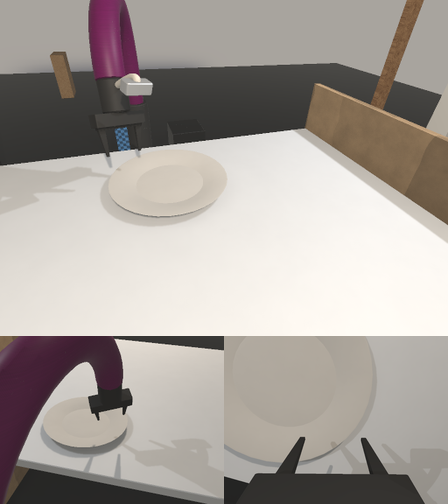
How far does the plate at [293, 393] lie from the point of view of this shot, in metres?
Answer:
0.193 m
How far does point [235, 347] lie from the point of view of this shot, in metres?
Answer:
0.170 m
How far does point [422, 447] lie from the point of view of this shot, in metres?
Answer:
0.256 m
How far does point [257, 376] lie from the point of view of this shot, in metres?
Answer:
0.181 m
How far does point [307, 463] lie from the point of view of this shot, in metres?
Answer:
0.222 m
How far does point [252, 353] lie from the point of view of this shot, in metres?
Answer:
0.175 m
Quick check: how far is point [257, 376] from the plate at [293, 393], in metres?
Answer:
0.055 m
